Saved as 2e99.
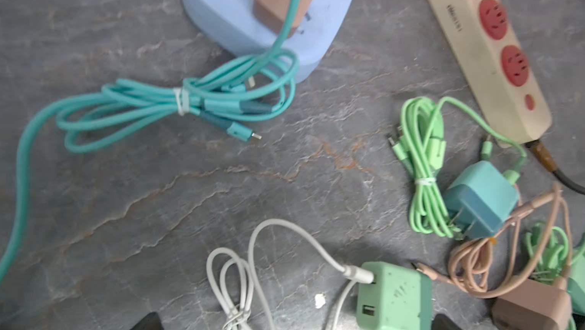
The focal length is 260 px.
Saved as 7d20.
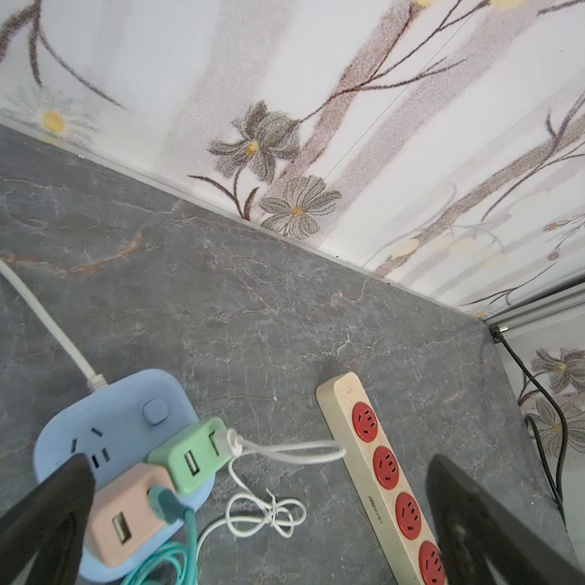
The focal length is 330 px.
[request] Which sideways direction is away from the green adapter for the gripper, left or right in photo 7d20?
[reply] right
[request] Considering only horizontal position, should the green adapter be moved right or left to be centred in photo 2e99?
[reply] left
